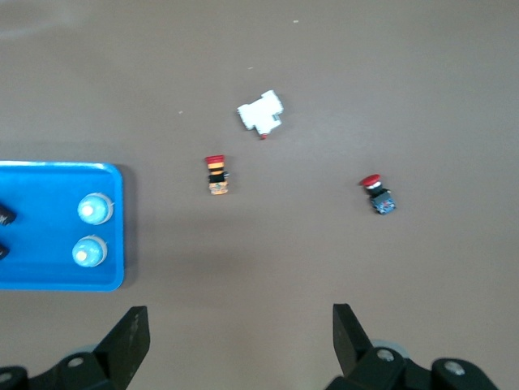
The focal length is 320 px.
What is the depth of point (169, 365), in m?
0.69
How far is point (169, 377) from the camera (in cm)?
69.0
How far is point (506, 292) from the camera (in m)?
0.66
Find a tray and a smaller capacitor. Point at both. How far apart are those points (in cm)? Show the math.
Tray: at (44, 192), depth ≈ 65.4 cm
Smaller capacitor: at (8, 215), depth ≈ 63.2 cm
Difference in the image plane ≈ 7.4 cm
Depth difference = 65.4 − 63.2 = 2.2 cm
Distance = √(difference in the image plane² + depth difference²) = √(7.4² + 2.2²) = 7.7 cm
